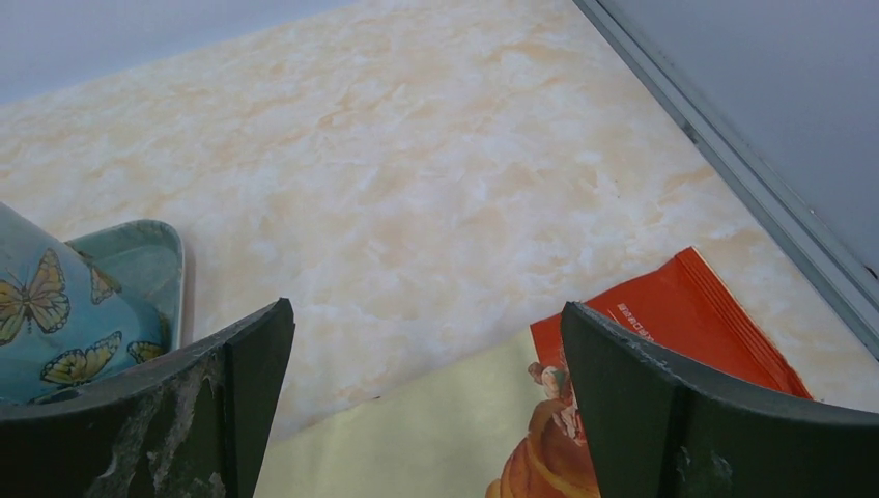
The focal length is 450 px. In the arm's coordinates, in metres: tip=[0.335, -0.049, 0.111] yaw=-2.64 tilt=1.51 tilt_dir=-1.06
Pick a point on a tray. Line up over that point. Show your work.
Tray: pixel (136, 249)
Spot straight below the gripper: (460, 396)
Error right in the image ≈ -0.230 m
Error up in the image ≈ 0.118 m
Image right, in the arm's axes = (cos(yaw), sin(yaw)) = (cos(-2.64), sin(-2.64)) = (-0.877, -0.481)
Image up, in the arm's axes = (-sin(yaw), cos(yaw)) = (0.481, -0.877)
Move = error right × image right + error up × image up = -0.230 × (-0.877, -0.481) + 0.118 × (0.481, -0.877) = (0.258, 0.007) m
Target = tip + move = (0.335, -0.049) + (0.258, 0.007) = (0.593, -0.042) m
Distance to move = √(0.258² + 0.007²) = 0.258 m
Lined up before moving (within 0.02 m)? 0.258 ≥ 0.02, so no
